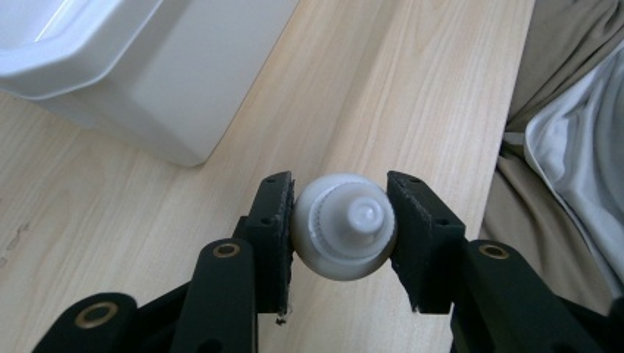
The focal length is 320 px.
Prompt: Is the spot at (83, 37) or is the spot at (429, 171) the farther one from the camera?
Response: The spot at (429, 171)

Prompt: I'd like to know the distance between the spot at (19, 111) and the spot at (274, 171).
Response: Roughly 18.0 cm

Prompt: What is the true 3D distance from the spot at (83, 37) to the spot at (384, 284)?
Response: Roughly 17.8 cm

Prompt: Any idea how far the spot at (429, 171) is from the spot at (376, 309)?
Response: Roughly 9.2 cm

Prompt: In this photo, does the spot at (19, 111) lie less than 50 cm from the point the shot was taken from? Yes or no?
Response: Yes

Prompt: Quick one: depth of the spot at (384, 284)?
Response: Roughly 18.9 cm

Prompt: How far off is the spot at (274, 171) from whoever took this picture?
Response: Roughly 20.5 cm

Prompt: The spot at (376, 309) — depth?
Response: Roughly 18.6 cm

